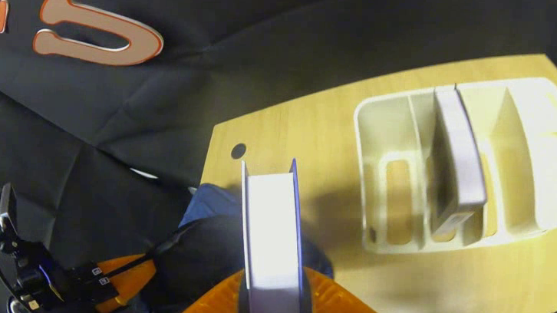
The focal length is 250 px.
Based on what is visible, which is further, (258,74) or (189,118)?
(189,118)

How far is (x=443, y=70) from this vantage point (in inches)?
19.46

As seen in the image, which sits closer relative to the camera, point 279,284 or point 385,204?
point 279,284

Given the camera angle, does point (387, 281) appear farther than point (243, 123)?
No

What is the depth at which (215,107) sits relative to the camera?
70.4cm

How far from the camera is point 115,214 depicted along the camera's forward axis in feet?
2.560

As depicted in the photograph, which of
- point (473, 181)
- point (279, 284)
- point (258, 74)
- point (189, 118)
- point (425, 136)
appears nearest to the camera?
point (279, 284)

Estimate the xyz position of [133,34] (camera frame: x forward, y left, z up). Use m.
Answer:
(0.342, 0.260, 0.259)

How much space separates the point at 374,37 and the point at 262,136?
43.4 centimetres

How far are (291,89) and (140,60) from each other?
39.3 cm

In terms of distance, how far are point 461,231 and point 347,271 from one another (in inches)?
10.04

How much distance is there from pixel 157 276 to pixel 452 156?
1.334 ft

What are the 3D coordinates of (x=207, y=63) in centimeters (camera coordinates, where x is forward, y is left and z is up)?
(50.9, 15.8, 24.2)

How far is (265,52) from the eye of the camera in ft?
1.589

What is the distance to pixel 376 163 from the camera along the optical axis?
48.3 cm

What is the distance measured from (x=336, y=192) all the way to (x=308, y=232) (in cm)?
12.2

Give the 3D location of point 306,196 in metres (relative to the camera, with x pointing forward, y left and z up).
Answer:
(0.568, -0.066, -0.106)

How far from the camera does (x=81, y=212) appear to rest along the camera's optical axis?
66.5 cm

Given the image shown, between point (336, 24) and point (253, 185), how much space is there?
0.409 metres

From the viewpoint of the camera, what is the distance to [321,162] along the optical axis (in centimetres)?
58.4

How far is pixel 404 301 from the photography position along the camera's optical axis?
14.19 inches

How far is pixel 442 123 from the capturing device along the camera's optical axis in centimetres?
25.0

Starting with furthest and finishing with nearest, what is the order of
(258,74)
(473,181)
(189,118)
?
(189,118) > (258,74) > (473,181)
